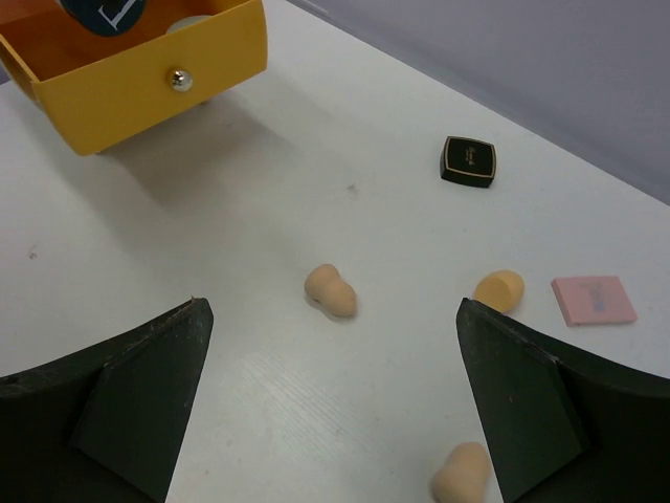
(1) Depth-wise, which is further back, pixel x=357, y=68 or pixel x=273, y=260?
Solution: pixel x=357, y=68
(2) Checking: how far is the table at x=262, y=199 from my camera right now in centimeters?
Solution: 48.4
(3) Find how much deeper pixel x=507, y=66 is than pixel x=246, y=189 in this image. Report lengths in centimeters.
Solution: 9.1
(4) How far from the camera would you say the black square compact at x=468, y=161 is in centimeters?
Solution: 51.1
